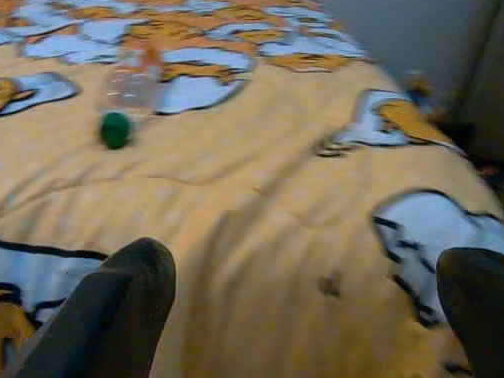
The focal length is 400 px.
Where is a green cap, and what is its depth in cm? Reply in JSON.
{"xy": [114, 123], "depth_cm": 33.6}
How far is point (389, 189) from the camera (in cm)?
32.5
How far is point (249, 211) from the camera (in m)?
0.299
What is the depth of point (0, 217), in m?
0.288
